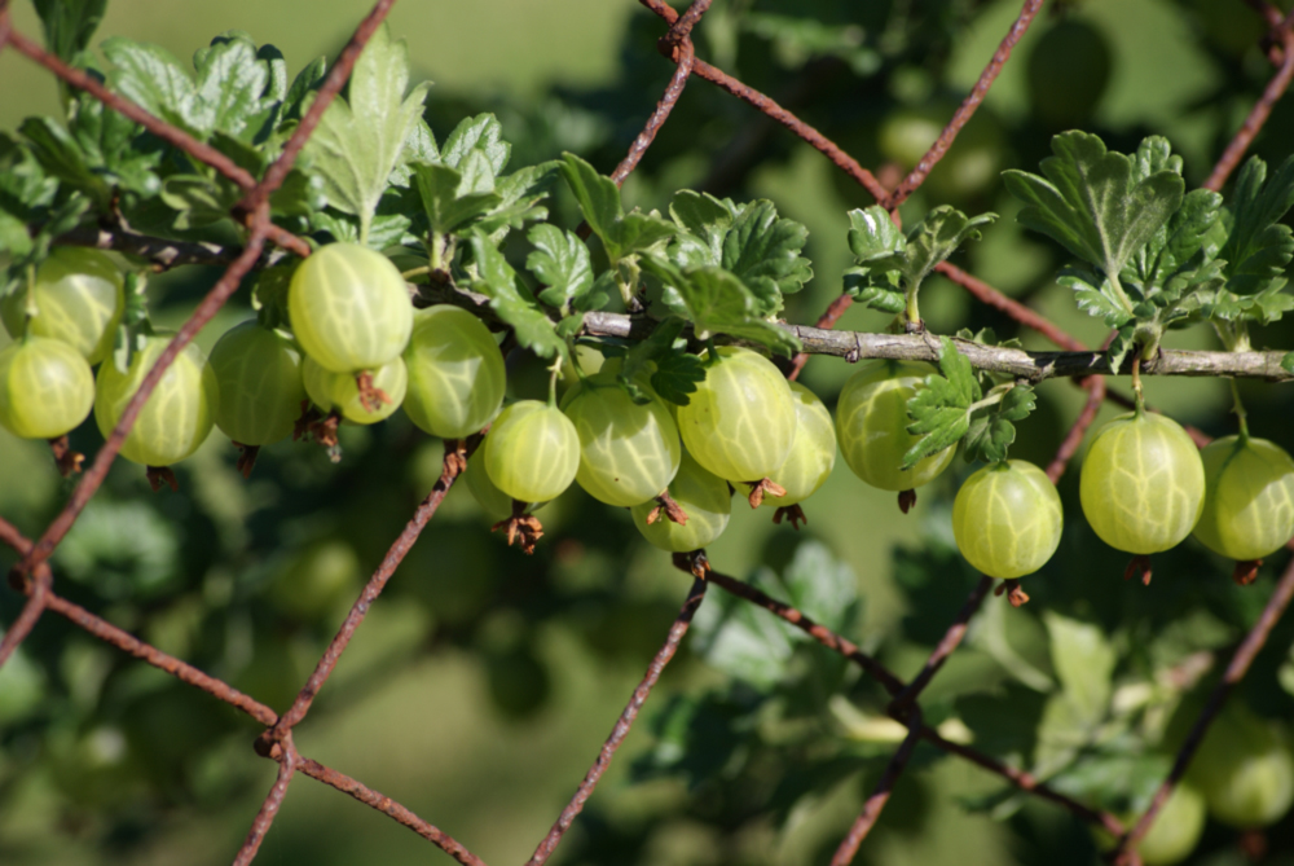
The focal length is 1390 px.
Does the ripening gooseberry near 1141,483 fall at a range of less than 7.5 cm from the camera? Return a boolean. False
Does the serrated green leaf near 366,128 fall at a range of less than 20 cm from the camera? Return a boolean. True
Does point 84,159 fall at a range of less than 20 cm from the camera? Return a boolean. True
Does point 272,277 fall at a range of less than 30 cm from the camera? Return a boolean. True
